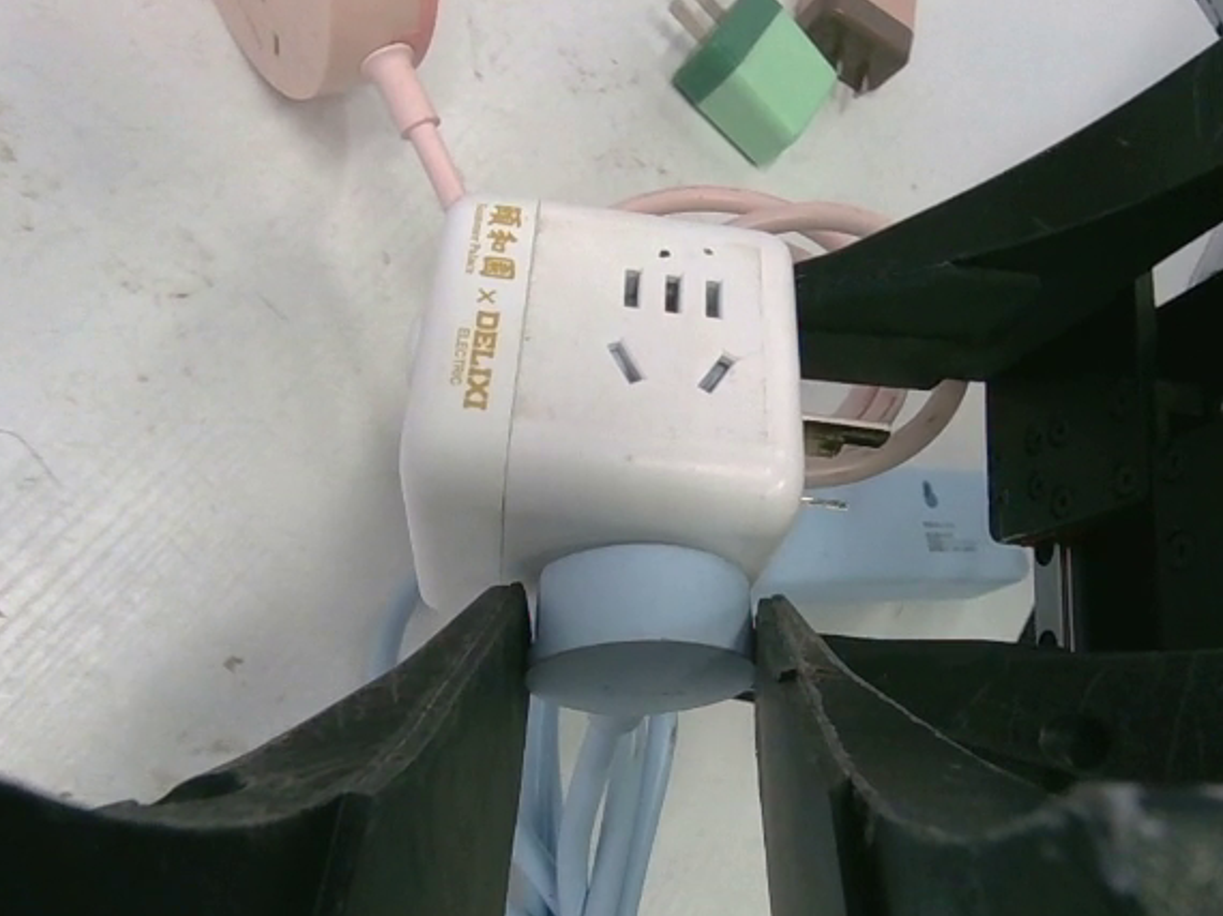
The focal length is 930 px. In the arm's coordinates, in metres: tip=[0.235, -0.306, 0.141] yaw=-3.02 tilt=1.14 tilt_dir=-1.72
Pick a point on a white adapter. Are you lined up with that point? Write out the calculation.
White adapter: pixel (606, 434)
Spot straight below the gripper: (641, 610)
Offset right in the picture ≈ -0.015 m
Offset up in the picture ≈ 0.024 m
Picture right, in the arm's axes = (cos(yaw), sin(yaw)) = (cos(-3.02), sin(-3.02)) = (-0.993, -0.121)
Picture up, in the arm's axes = (-sin(yaw), cos(yaw)) = (0.121, -0.993)
Move = offset right · picture right + offset up · picture up = -0.015 · (-0.993, -0.121) + 0.024 · (0.121, -0.993) = (0.018, -0.022) m
Target = tip + move = (0.235, -0.306) + (0.018, -0.022) = (0.253, -0.328) m
Length of the move = √(0.018² + (-0.022)²) = 0.028 m
Lined up (within 0.02 m)? 0.028 ≥ 0.02, so no
